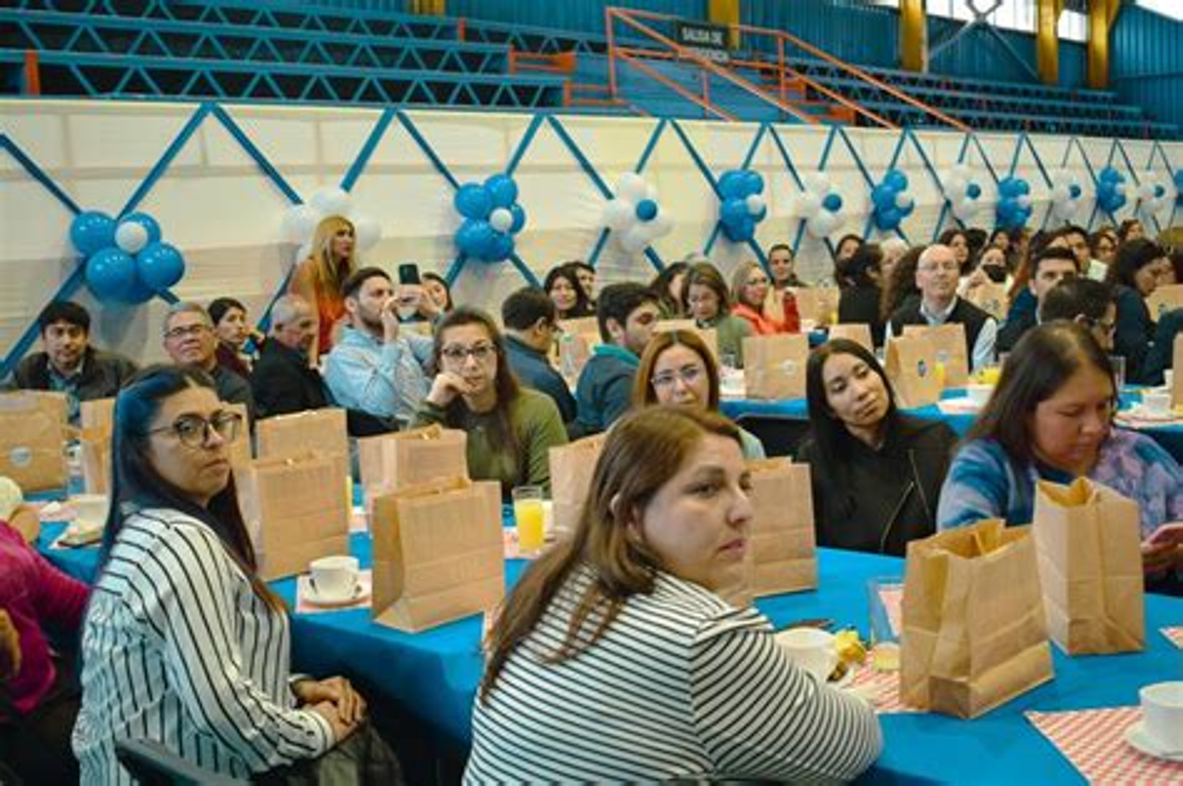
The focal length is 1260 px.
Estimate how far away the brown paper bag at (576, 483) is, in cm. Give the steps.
Endpoints: (588, 437), (556, 537)
Actual size ~ 25.8 cm
Size in pixels = sqrt((588 - 556)**2 + (537 - 437)**2) = 105 px
Depth = focal length * actual size / size in pixels = 1260 * 25.8 / 105 = 309.6 cm
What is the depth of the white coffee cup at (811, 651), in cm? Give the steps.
Endpoints: (777, 633), (834, 672)
Actual size ~ 11.1 cm
Size in pixels = sqrt((834 - 777)**2 + (672 - 633)**2) = 69 px
Depth = focal length * actual size / size in pixels = 1260 * 11.1 / 69 = 202.7 cm
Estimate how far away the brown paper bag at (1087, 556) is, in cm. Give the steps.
Endpoints: (1082, 478), (1096, 654)
Actual size ~ 29.2 cm
Size in pixels = sqrt((1096 - 1082)**2 + (654 - 478)**2) = 177 px
Depth = focal length * actual size / size in pixels = 1260 * 29.2 / 177 = 207.9 cm
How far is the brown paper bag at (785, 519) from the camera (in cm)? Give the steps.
Endpoints: (777, 458), (780, 594)
Actual size ~ 27.8 cm
Size in pixels = sqrt((780 - 777)**2 + (594 - 458)**2) = 136 px
Depth = focal length * actual size / size in pixels = 1260 * 27.8 / 136 = 257.6 cm
